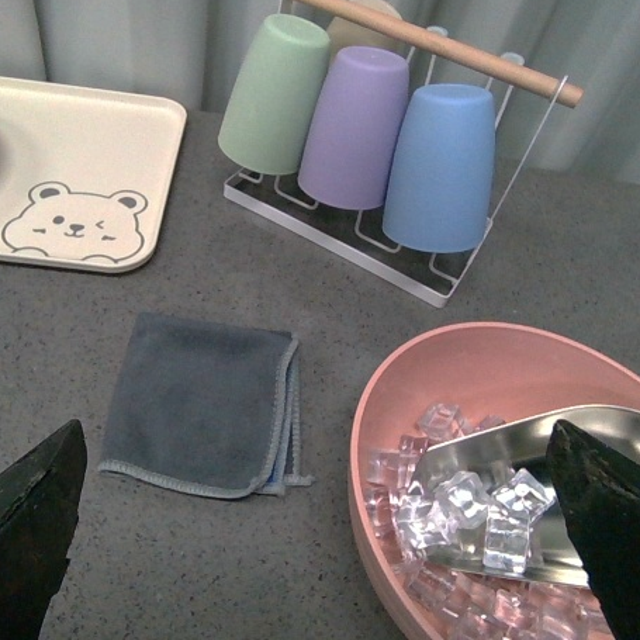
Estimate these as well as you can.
Estimate the grey cloth's real width, not how big it looks in the image. [centimeters]
Answer: 12.3
please estimate depth for the beige bear tray
[centimeters]
Answer: 51.8
